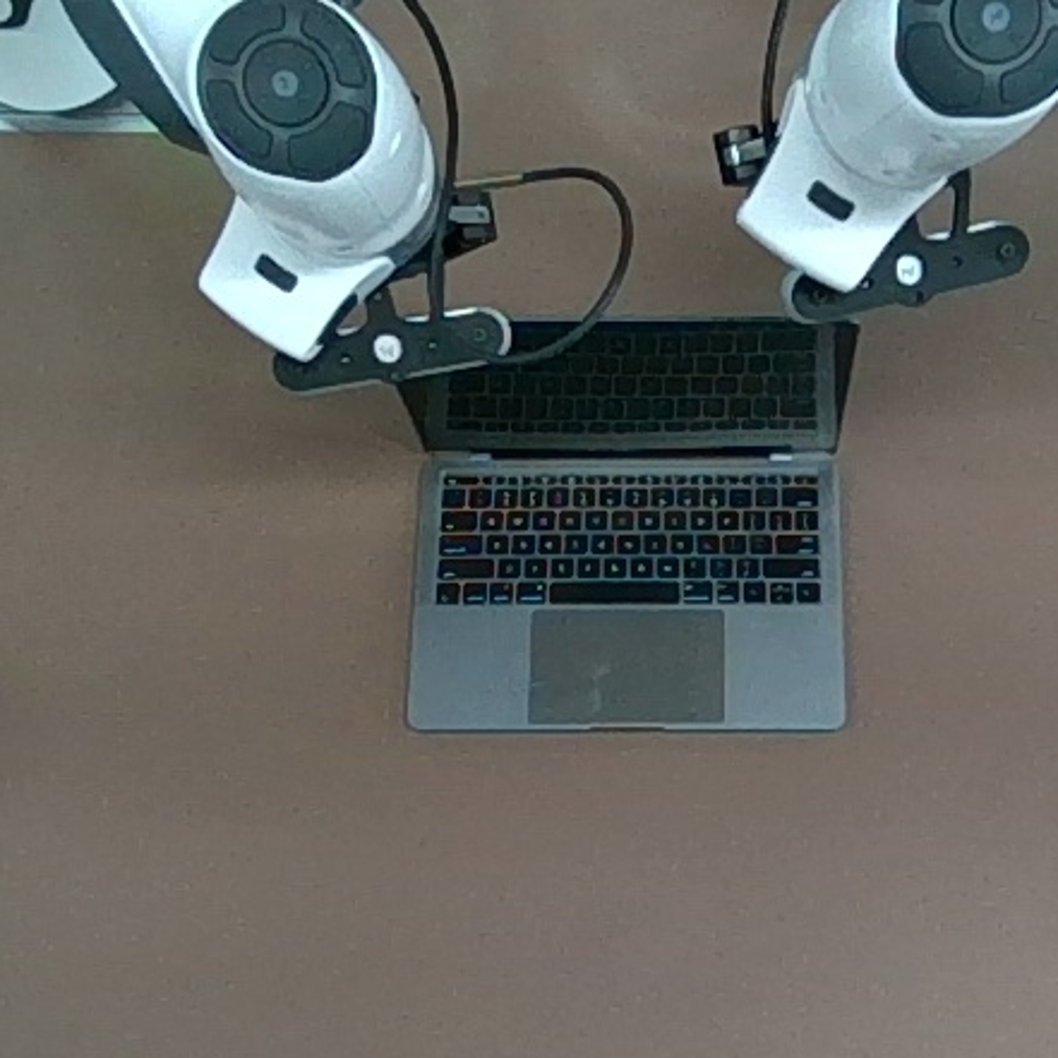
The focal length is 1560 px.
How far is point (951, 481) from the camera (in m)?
1.154
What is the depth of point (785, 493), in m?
1.142
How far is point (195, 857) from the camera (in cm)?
106.2
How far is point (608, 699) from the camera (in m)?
1.091
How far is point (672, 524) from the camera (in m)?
1.133
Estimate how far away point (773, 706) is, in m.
1.090
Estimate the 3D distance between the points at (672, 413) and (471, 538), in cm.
17.5
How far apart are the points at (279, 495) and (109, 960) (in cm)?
35.0
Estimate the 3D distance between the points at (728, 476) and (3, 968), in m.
0.601
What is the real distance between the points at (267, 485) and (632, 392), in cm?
27.8
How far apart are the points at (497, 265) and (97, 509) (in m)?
0.353
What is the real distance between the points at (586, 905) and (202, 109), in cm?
59.8
